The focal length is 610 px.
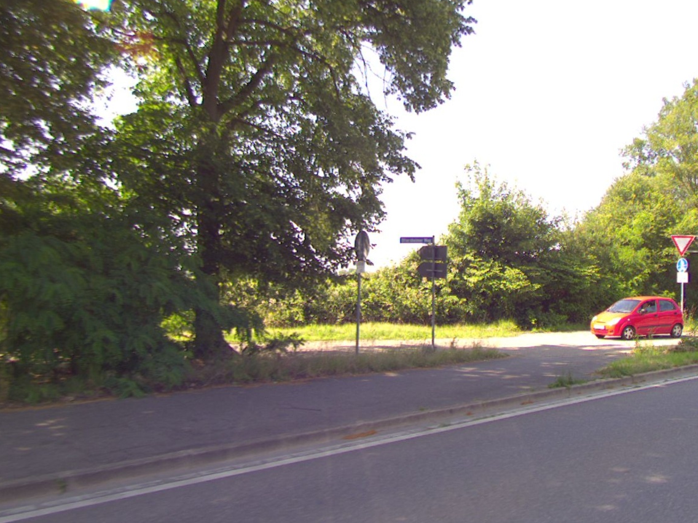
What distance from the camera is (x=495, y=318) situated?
2638 cm

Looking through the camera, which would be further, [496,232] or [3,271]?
[496,232]

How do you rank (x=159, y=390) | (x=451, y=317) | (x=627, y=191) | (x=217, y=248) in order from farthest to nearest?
(x=627, y=191)
(x=451, y=317)
(x=217, y=248)
(x=159, y=390)

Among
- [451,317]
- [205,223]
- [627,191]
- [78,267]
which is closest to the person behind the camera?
[78,267]

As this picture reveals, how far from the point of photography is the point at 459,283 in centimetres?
2606

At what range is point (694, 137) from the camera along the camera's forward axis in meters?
31.4

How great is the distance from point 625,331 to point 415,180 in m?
12.1

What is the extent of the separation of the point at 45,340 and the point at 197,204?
11.5ft

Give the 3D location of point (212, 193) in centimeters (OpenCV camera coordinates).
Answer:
(-245, -118, 1124)

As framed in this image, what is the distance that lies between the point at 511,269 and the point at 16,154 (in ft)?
67.5

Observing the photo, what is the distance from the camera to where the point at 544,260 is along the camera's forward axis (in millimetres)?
28265

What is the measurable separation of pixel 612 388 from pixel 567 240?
22.0 meters

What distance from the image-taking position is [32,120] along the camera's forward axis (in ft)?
25.8

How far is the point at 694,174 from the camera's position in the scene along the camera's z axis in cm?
3585

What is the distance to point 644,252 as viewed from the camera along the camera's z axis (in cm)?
2837

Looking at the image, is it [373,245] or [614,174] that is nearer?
[373,245]

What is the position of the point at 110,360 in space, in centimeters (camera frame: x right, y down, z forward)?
(-313, 126, 814)

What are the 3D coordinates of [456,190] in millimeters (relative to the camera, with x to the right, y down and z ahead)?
(4742, -2967, 26641)

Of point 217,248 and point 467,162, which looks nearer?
point 217,248

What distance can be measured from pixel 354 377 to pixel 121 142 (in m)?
5.65

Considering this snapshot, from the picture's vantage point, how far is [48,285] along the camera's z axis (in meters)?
7.34

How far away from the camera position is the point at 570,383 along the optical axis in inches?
361

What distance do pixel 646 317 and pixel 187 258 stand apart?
17.6 meters
